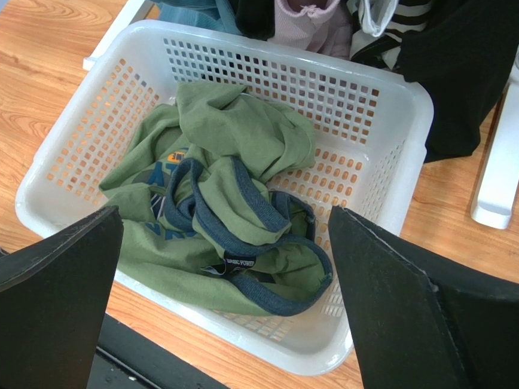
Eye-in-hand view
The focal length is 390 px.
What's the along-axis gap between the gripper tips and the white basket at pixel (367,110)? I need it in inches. About 8.1 in.
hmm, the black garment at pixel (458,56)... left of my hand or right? Right.
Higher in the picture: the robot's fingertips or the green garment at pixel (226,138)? The green garment at pixel (226,138).
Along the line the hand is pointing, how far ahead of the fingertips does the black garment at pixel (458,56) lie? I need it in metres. About 0.140 m.
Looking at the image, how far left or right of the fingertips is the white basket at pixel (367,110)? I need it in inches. Right: 5.5 in.
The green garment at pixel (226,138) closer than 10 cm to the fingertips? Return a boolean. False
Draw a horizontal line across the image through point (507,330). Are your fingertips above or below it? Above.
